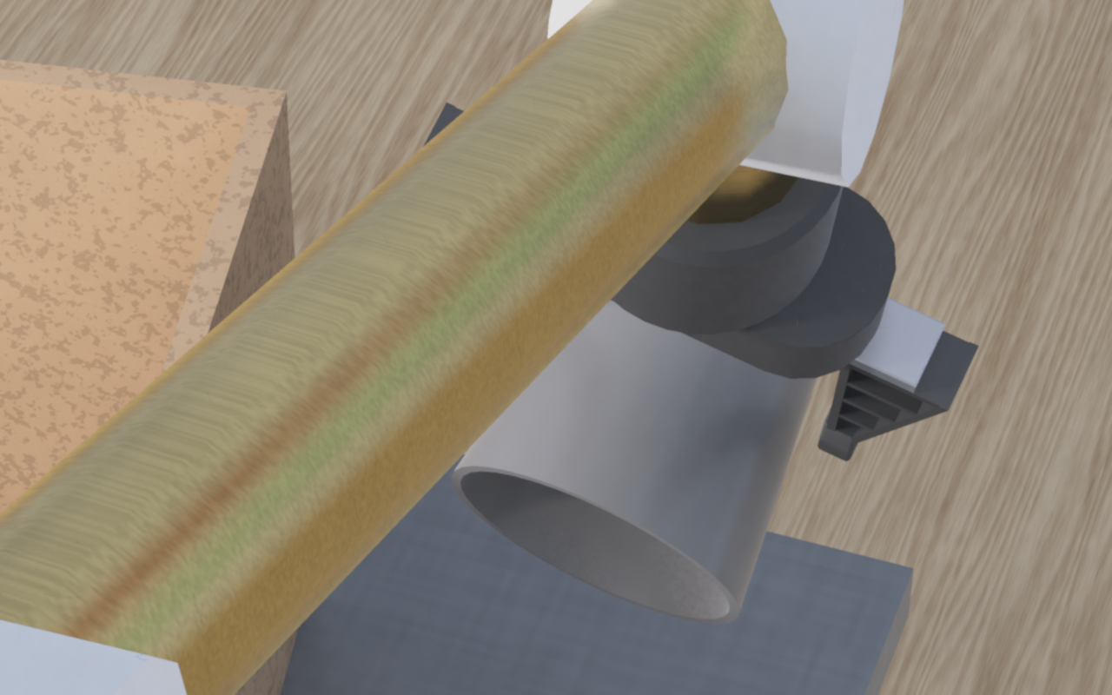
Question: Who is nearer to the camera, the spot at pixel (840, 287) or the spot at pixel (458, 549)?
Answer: the spot at pixel (840, 287)

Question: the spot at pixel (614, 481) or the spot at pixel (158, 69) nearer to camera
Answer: the spot at pixel (614, 481)

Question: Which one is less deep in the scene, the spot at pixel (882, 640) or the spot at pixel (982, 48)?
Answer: the spot at pixel (882, 640)

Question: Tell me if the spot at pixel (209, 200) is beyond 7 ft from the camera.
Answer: no

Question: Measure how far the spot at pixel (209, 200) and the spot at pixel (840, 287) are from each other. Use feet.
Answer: 1.0 ft

